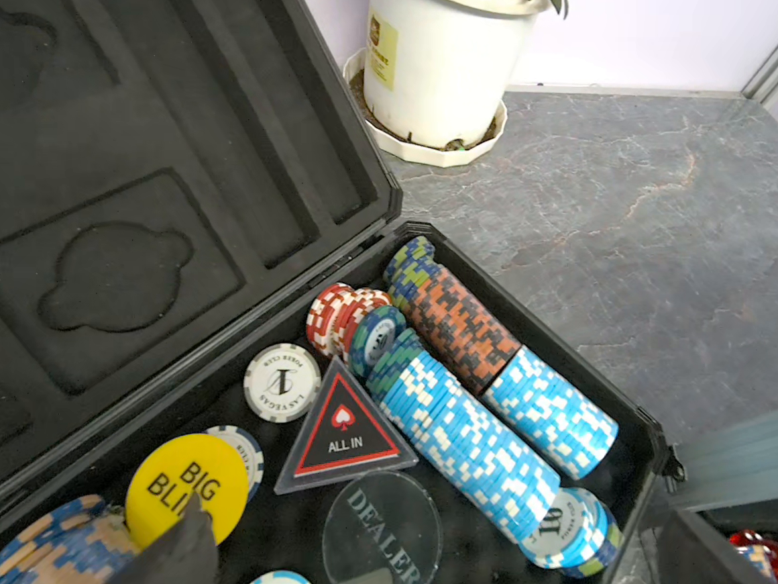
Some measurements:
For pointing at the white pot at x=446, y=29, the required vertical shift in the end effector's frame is up.
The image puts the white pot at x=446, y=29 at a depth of 13 in.
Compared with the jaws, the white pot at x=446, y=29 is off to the right.
